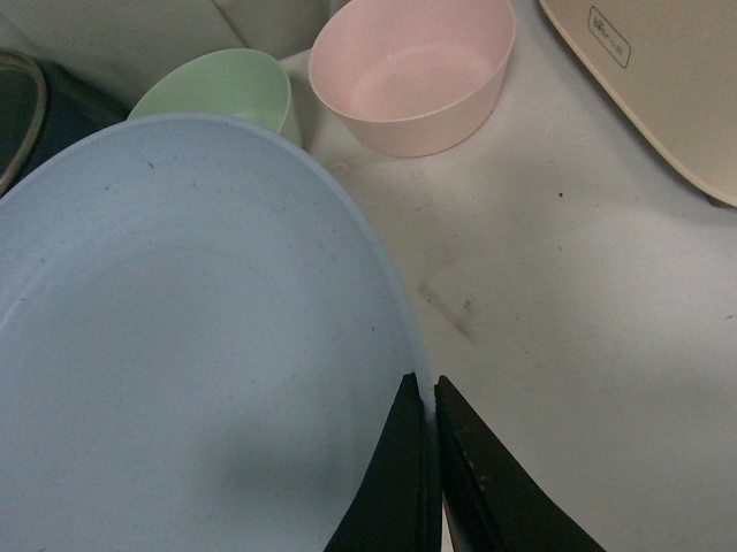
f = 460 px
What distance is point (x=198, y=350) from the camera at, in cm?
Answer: 14.2 centimetres
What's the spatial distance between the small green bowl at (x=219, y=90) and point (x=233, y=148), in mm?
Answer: 193 millimetres
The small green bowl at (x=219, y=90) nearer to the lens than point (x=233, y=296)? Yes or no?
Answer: No
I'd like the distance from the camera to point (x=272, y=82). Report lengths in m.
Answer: 0.290 metres
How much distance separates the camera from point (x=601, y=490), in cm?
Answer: 18.3 centimetres
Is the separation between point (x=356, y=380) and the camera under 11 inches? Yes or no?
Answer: Yes
